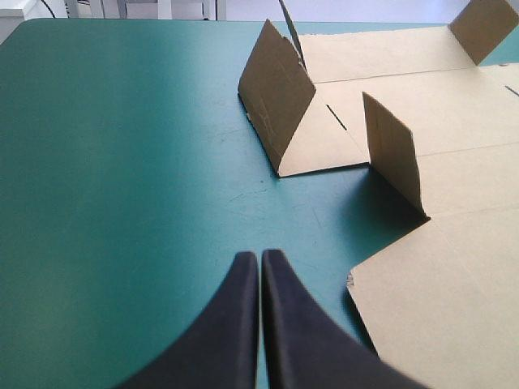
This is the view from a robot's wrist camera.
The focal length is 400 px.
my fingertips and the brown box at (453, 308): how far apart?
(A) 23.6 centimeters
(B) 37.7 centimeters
A

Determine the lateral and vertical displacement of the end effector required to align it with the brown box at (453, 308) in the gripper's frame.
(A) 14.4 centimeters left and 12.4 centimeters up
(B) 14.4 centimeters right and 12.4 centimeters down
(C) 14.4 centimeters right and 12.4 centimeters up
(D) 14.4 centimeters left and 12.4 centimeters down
B

